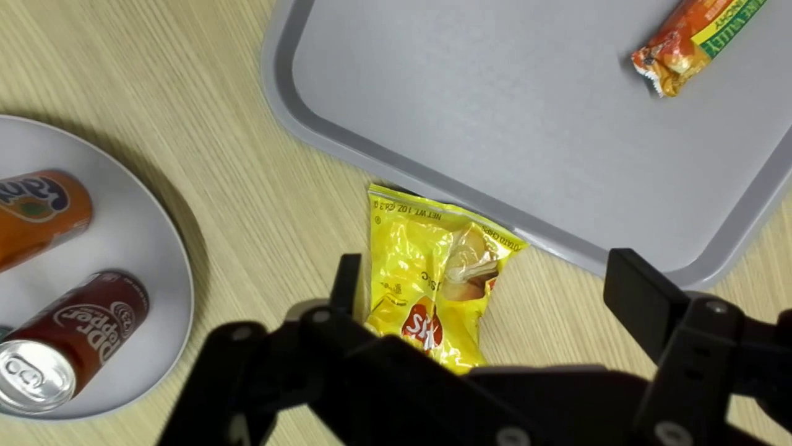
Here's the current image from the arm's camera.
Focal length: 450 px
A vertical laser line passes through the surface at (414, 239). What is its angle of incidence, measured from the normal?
28 deg.
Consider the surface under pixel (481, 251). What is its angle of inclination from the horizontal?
13 deg.
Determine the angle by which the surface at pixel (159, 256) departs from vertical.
80 deg.
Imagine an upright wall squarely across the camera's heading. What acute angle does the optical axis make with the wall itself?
17 deg.
